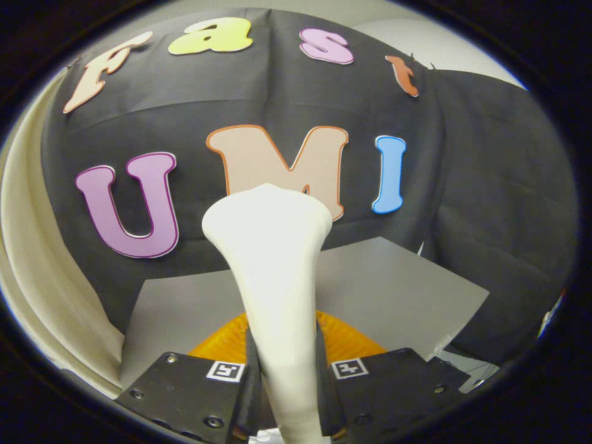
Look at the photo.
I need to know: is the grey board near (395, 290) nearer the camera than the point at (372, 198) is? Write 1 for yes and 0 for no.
1

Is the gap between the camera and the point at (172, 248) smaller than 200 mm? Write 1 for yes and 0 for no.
0

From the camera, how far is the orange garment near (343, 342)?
88 mm

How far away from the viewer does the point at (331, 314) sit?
231 mm

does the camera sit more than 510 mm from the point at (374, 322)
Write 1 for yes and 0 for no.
0

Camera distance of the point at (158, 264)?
422 mm

